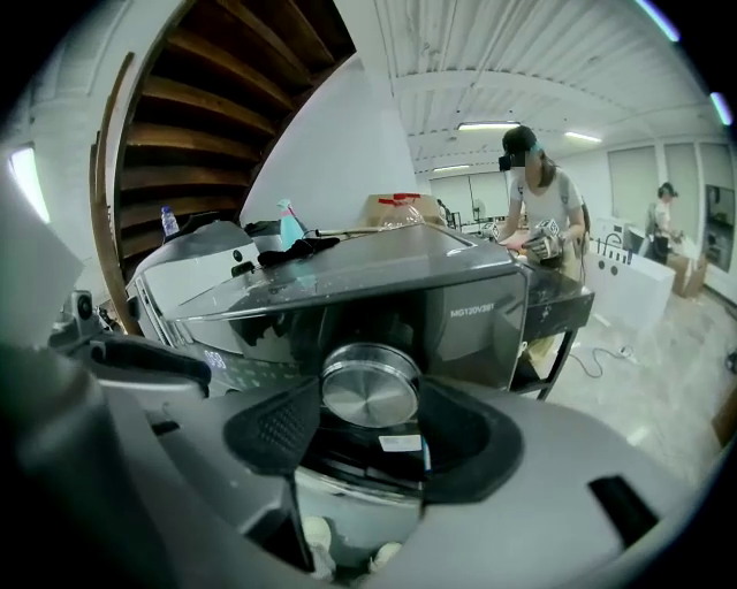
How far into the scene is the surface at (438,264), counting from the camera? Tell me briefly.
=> Looking through the camera, the surface at (438,264) is about 10.6 centimeters away.
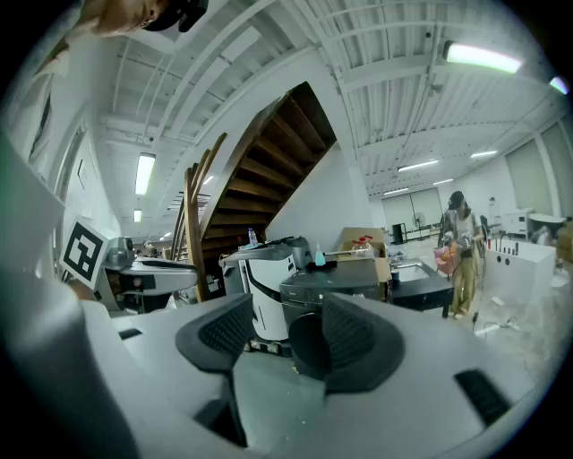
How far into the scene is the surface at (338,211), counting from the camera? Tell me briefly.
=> Looking through the camera, the surface at (338,211) is about 201.8 centimeters away.
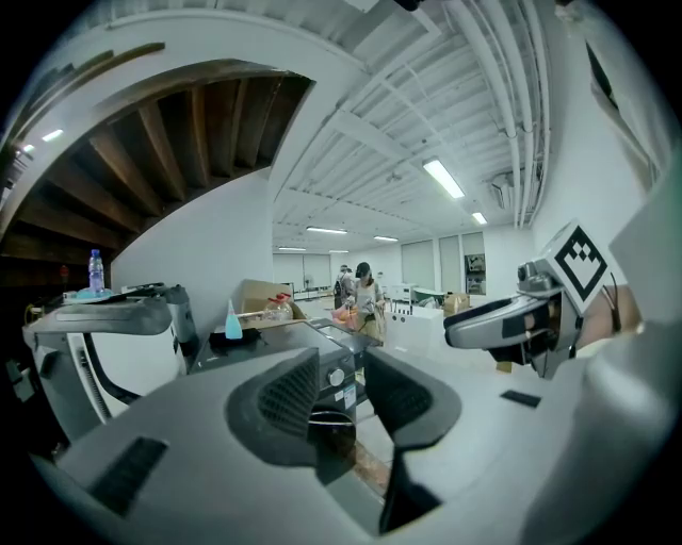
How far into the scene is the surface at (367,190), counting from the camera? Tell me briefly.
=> Looking through the camera, the surface at (367,190) is about 274.4 centimeters away.
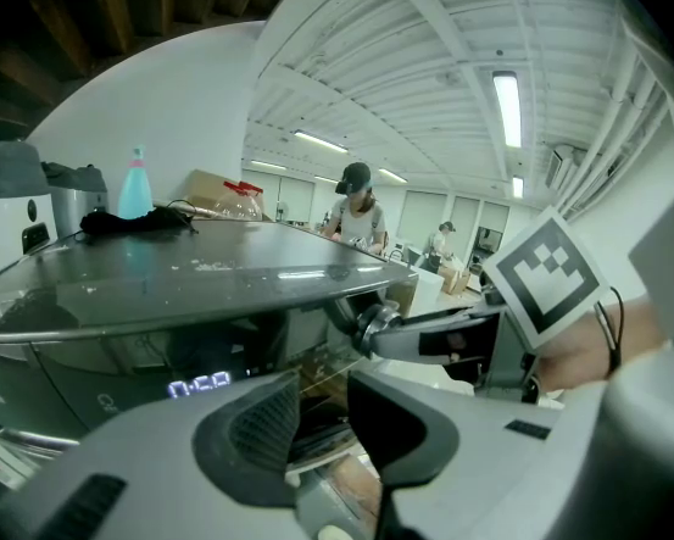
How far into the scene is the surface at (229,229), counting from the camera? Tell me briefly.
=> Looking through the camera, the surface at (229,229) is about 34.8 centimeters away.
